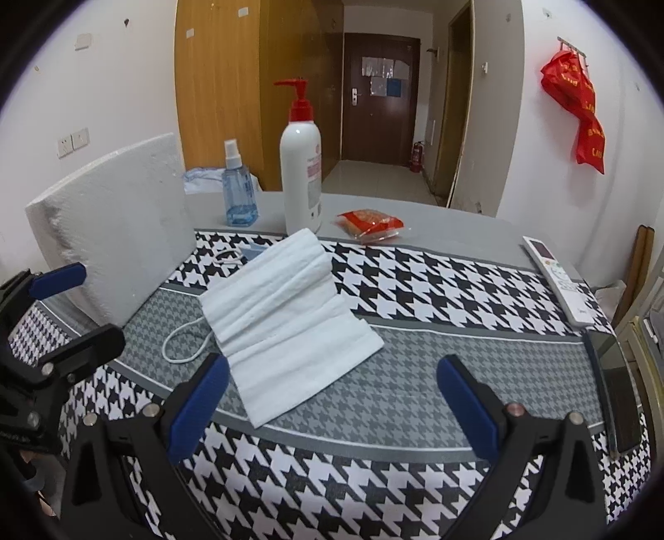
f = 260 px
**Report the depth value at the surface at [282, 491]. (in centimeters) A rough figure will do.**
11 centimeters, roughly.

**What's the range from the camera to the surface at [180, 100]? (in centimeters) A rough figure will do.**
Close to 103 centimeters.

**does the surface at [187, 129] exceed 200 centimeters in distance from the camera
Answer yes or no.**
No

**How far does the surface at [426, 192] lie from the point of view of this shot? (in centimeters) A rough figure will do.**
Depth: 256 centimeters.

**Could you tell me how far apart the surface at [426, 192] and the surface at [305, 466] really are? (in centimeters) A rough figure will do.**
Somewhere around 288 centimeters.

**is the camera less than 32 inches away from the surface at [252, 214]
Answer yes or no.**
Yes

